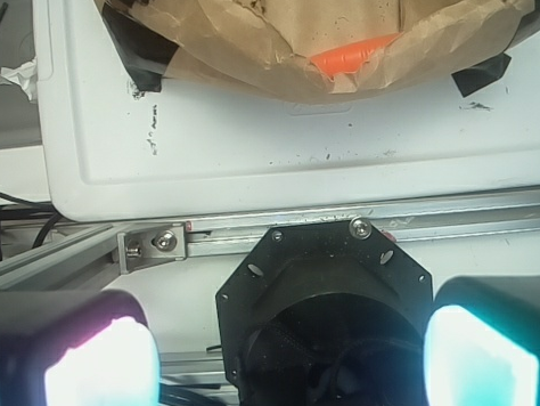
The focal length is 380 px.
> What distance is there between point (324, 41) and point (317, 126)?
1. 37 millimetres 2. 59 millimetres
2
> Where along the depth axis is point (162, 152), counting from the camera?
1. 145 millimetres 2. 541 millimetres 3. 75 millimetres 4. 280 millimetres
4
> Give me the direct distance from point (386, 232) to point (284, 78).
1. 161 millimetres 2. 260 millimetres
1
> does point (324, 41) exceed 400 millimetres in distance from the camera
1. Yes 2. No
2
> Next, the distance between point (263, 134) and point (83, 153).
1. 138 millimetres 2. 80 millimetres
1
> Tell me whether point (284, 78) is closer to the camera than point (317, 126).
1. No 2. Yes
2
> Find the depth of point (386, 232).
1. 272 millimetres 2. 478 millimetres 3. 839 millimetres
1
